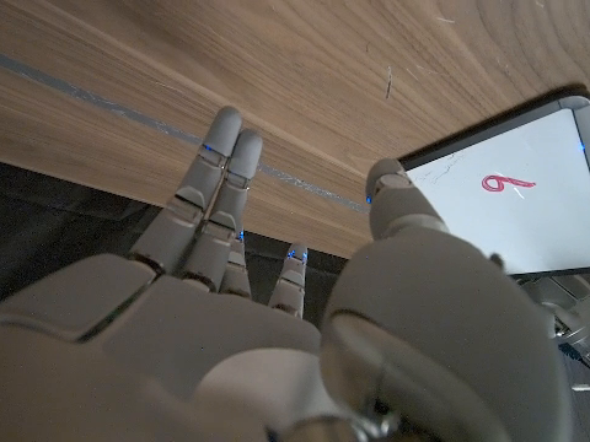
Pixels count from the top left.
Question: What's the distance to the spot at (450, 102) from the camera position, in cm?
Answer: 30.4

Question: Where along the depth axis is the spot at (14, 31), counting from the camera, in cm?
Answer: 21.6

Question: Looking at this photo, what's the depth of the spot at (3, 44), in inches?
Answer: 8.9

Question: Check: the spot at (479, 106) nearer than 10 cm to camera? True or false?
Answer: false

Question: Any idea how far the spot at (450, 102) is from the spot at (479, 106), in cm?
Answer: 3.2

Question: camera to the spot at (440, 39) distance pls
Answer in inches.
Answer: 9.5

